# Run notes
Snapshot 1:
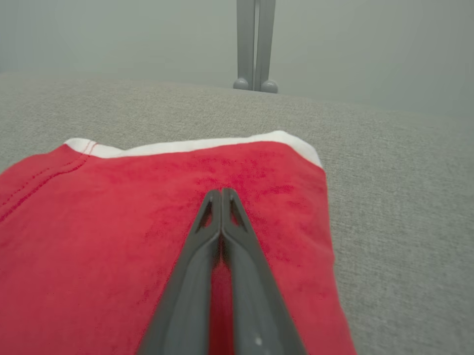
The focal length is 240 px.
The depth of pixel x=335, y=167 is 190 millimetres.
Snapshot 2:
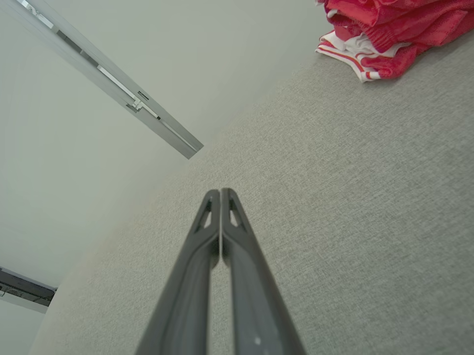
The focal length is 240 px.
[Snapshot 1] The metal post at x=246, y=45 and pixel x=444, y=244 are 522 millimetres apart.
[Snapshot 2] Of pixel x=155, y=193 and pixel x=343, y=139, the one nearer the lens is pixel x=343, y=139.
